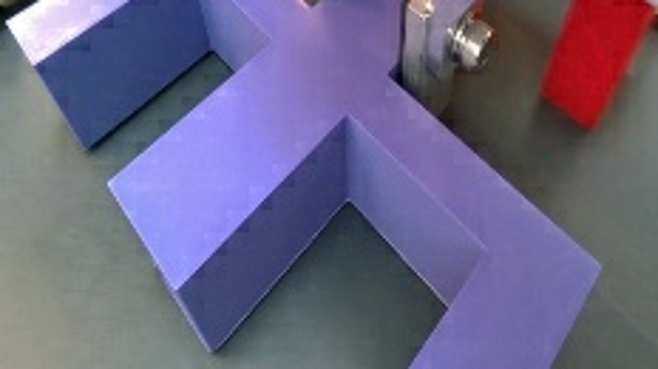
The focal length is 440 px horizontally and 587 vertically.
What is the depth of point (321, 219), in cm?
13.5
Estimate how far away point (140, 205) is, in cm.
11.0
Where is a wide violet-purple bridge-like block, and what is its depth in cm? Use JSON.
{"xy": [310, 120], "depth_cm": 12.2}
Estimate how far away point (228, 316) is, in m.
0.118
